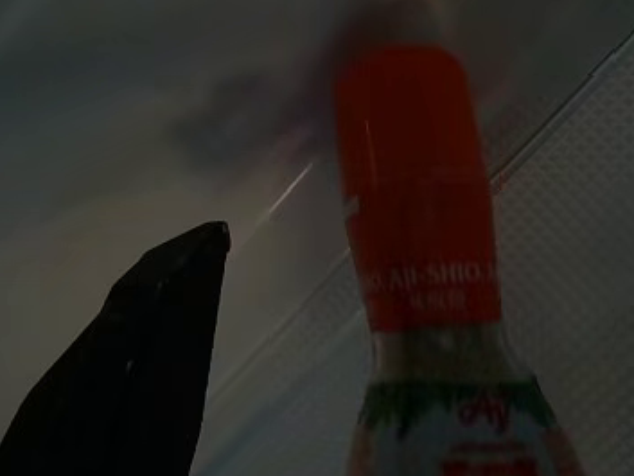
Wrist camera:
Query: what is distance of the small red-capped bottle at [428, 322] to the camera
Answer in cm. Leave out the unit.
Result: 13.1
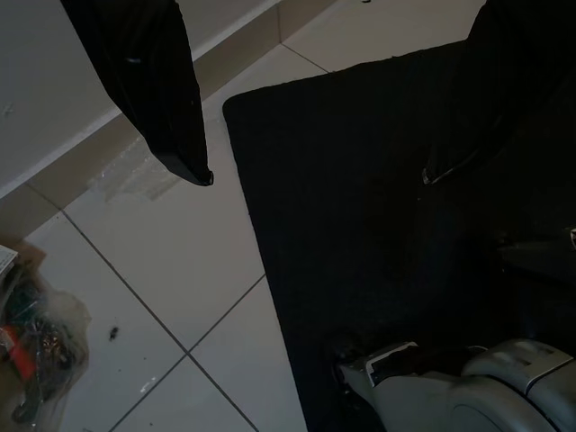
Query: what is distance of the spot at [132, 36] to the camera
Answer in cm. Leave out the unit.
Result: 6.4
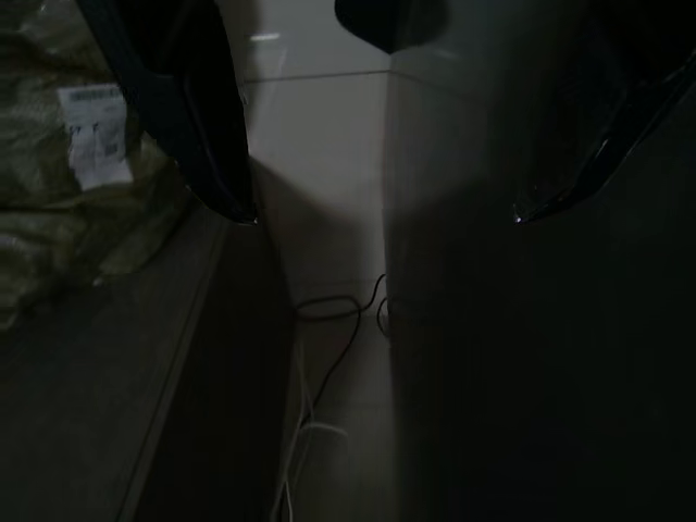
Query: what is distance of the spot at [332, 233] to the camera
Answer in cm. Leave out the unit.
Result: 87.3
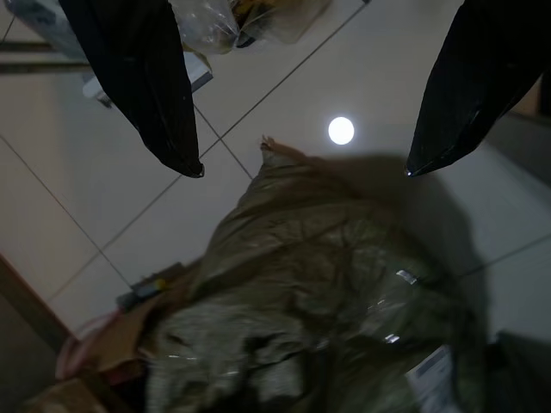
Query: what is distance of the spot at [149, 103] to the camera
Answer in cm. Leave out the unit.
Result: 7.6
